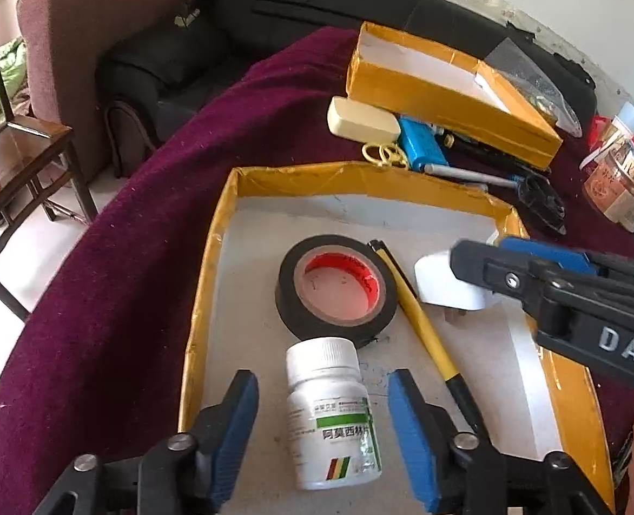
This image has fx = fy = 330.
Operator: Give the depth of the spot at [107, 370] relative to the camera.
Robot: 11.8cm
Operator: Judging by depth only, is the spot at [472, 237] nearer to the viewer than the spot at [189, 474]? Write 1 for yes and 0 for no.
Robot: 0
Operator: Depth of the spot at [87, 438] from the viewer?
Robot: 9.9cm
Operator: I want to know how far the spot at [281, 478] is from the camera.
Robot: 11.3cm
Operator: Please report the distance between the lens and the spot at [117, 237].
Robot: 15.8cm
